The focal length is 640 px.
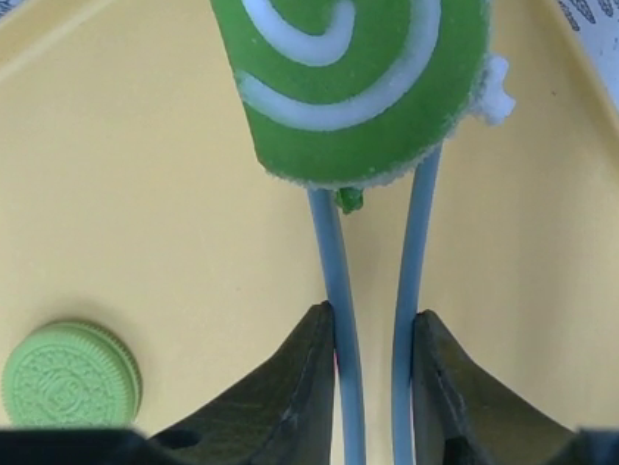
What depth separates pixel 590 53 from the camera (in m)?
0.172

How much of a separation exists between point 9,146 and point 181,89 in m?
0.061

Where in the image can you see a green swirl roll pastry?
[346, 30]

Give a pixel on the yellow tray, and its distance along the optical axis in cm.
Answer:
(41, 206), 21.4 cm

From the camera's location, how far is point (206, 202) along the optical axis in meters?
0.201

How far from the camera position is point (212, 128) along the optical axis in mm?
197

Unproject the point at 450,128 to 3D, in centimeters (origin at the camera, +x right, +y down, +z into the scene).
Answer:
(2.5, -1.8, 10.9)

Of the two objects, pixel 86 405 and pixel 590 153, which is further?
pixel 86 405

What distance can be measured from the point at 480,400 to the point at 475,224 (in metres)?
0.104

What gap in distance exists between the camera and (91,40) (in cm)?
20.1

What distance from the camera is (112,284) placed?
0.213 meters

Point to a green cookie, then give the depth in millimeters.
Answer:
(72, 377), 213 millimeters

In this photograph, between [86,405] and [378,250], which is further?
[86,405]

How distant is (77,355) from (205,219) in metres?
0.061

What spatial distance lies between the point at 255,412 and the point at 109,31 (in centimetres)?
15.2

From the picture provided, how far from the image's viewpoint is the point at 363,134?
111 mm

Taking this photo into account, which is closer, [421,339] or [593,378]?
[421,339]

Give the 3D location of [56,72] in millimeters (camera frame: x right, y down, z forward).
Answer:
(-77, -49, 206)

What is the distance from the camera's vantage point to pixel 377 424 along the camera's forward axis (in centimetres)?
19.3

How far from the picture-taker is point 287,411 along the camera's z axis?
0.084 m
